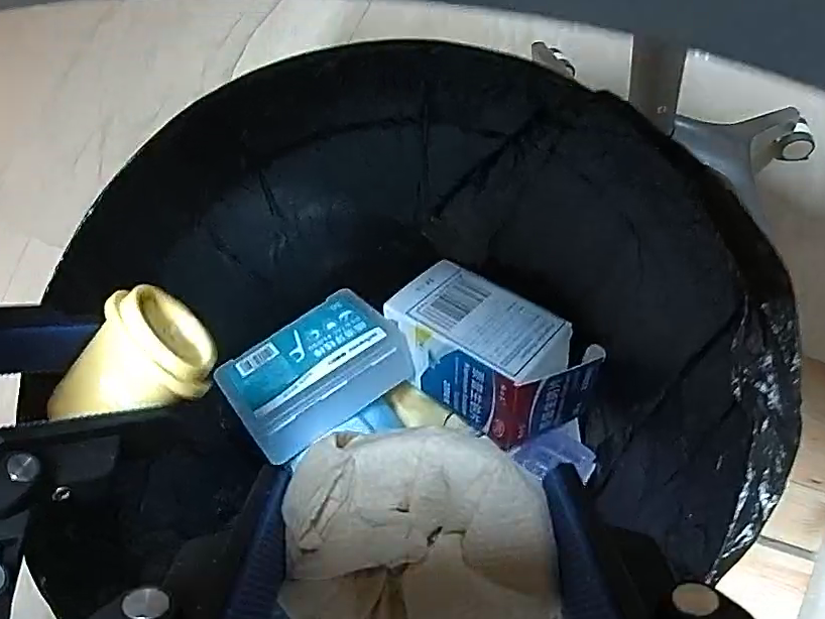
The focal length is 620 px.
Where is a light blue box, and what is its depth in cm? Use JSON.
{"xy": [311, 374], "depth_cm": 26.7}
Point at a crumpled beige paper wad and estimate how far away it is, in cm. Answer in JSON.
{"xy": [422, 555], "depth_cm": 10.2}
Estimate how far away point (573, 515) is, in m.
0.100
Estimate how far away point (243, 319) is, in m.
0.278
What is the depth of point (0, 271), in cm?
103.0
